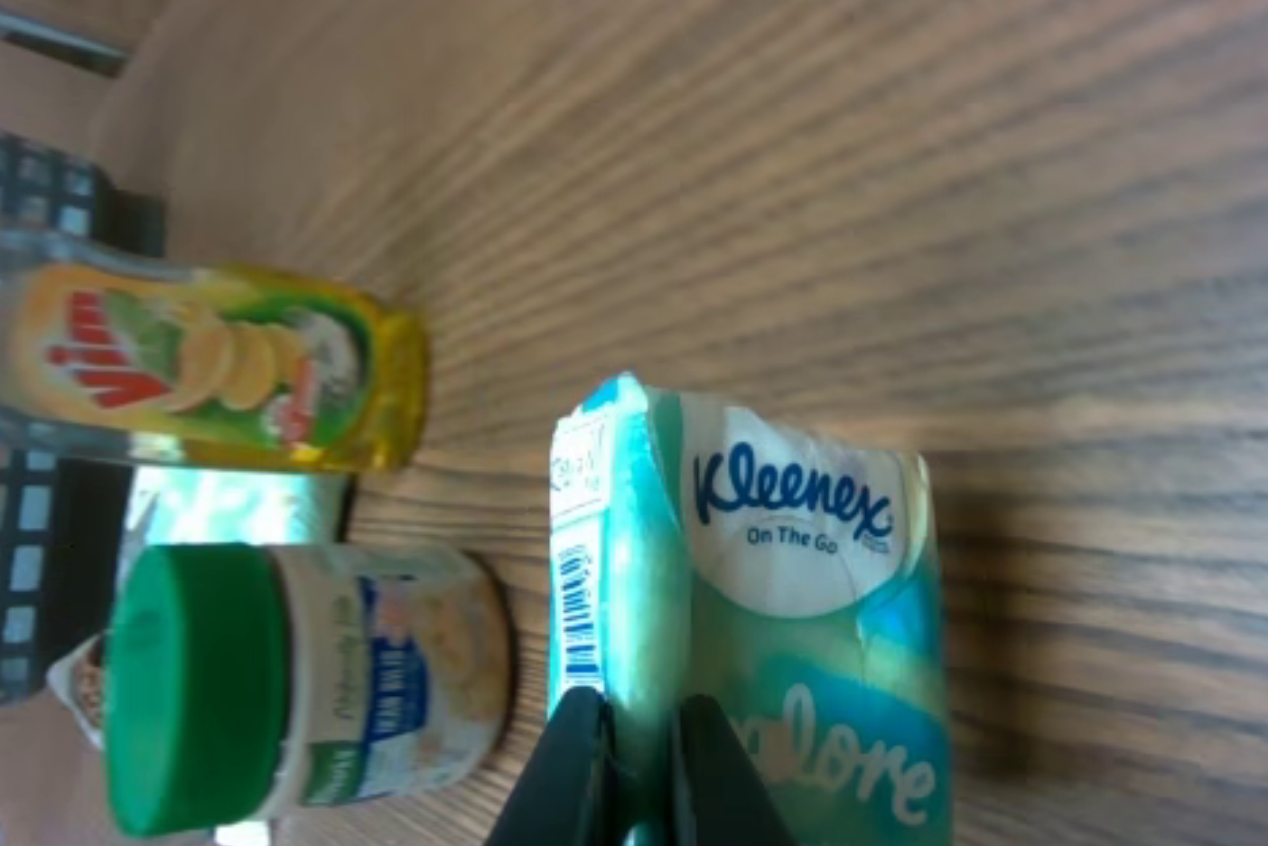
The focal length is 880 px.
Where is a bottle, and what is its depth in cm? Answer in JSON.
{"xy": [88, 351], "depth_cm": 22.7}
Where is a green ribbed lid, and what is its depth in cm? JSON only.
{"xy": [196, 684], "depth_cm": 18.3}
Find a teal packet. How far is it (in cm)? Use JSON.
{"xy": [743, 540], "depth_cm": 10.5}
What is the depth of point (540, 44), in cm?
26.9
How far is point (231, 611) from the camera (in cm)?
19.4
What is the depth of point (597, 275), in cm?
23.3
